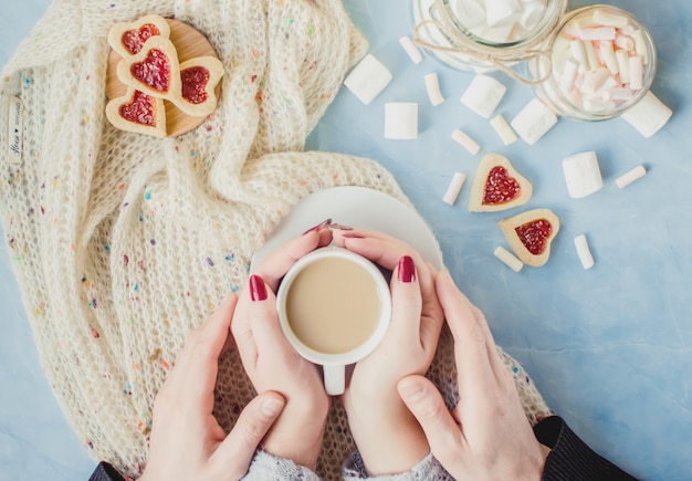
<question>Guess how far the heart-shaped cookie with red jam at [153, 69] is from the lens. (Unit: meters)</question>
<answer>About 0.828 meters</answer>
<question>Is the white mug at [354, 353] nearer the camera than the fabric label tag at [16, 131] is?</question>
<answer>Yes</answer>
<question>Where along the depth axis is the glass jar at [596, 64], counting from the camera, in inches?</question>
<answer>About 33.1 inches</answer>
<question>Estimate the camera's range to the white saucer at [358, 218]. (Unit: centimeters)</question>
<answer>About 83.6 centimeters</answer>
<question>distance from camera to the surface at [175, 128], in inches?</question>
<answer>About 33.5 inches</answer>
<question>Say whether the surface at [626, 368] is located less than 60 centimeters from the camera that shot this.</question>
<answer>No</answer>
